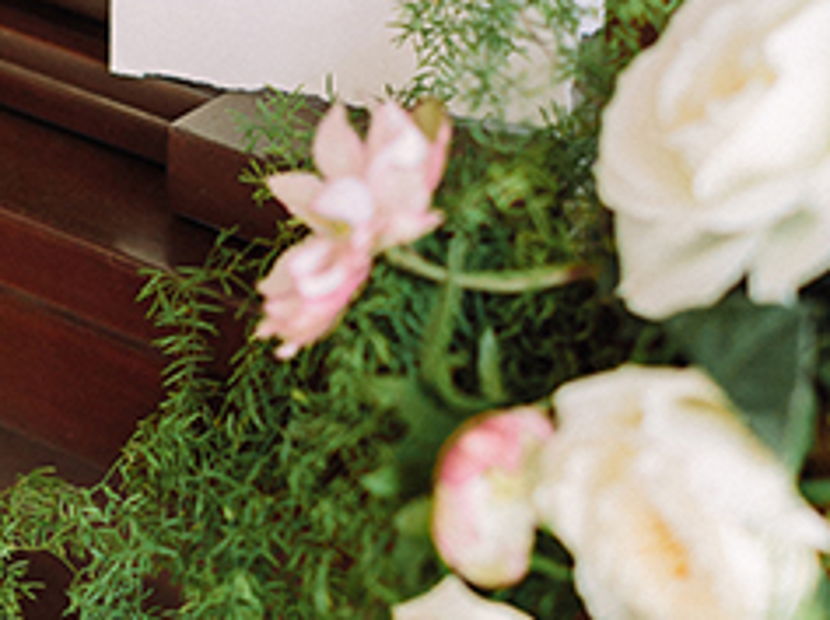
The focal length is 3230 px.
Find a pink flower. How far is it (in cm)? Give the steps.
Position in the image: (351, 215)
Edge pixels: (278, 355), (425, 103)
Apparent size = √((425 − 278)² + (355 − 103)²) = 292 px
Physical size ≈ 7.4 cm
Distance from the camera = focal length × physical size / apparent size = 3230 × 7.4 / 292 = 81.9 cm
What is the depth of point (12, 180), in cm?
109.9
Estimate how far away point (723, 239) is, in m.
0.79
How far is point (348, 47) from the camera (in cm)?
104.3
